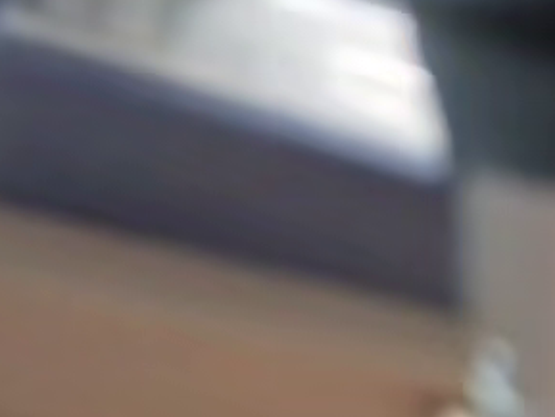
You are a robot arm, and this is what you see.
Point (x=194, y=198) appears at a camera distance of 19 cm.
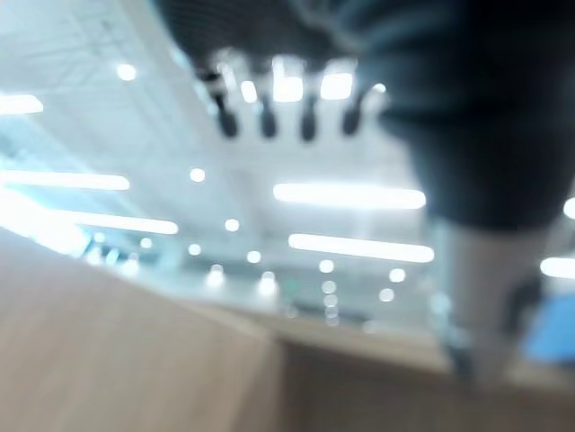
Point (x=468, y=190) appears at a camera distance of 9 cm.
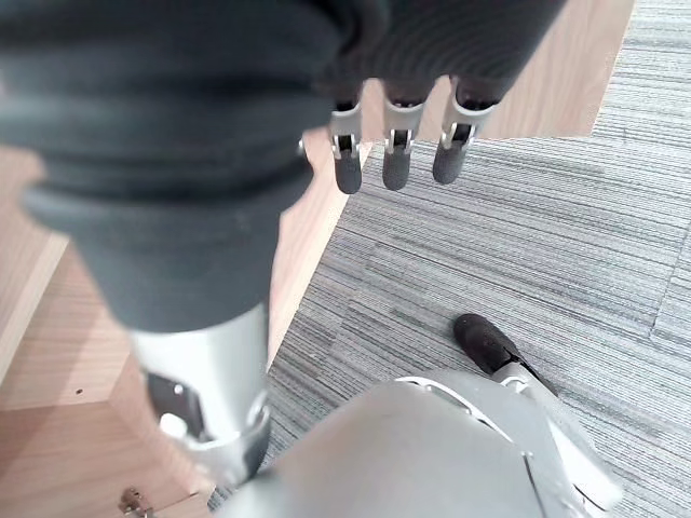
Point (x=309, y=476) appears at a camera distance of 10 cm.
